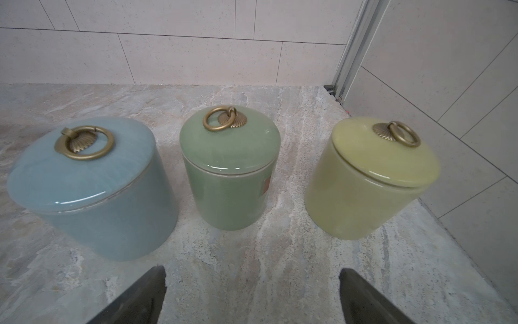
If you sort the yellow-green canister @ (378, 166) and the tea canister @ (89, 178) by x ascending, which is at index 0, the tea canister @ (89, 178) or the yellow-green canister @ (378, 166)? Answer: The tea canister
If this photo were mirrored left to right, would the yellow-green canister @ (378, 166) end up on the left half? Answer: Yes
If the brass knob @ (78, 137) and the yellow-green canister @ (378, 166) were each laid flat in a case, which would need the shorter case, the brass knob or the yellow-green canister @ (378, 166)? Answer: The brass knob
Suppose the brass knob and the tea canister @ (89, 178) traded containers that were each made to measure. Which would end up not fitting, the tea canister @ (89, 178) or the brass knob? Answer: The tea canister
